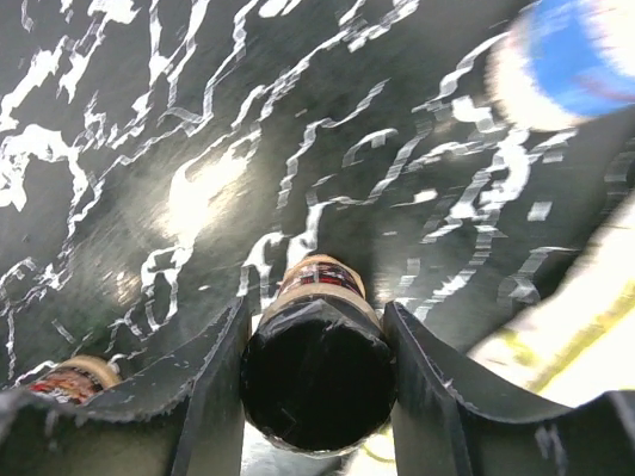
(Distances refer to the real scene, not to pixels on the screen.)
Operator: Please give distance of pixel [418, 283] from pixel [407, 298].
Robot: 1.0 cm
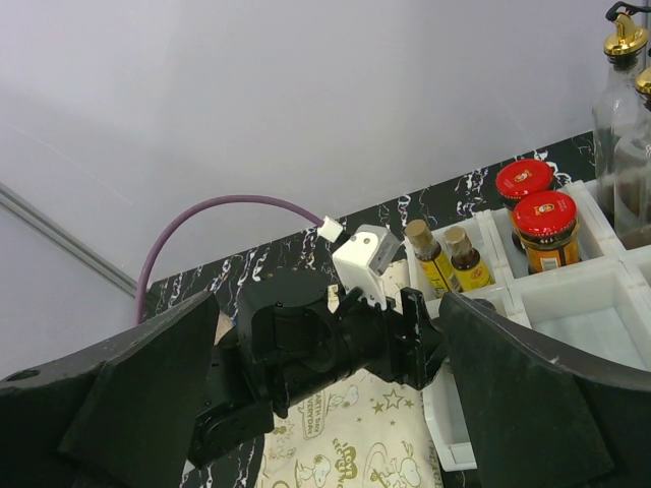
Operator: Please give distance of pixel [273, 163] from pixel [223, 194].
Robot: 14.2 cm
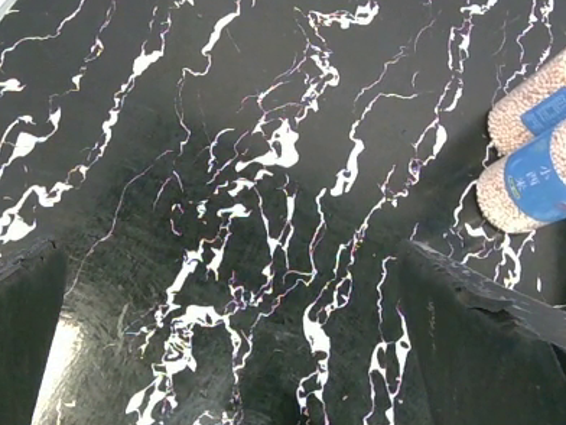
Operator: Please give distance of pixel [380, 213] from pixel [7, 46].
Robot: 30.6 cm
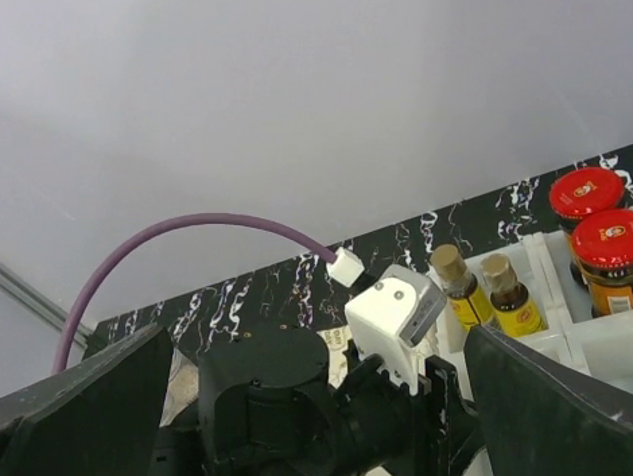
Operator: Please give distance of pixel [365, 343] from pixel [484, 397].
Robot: 22.1 cm
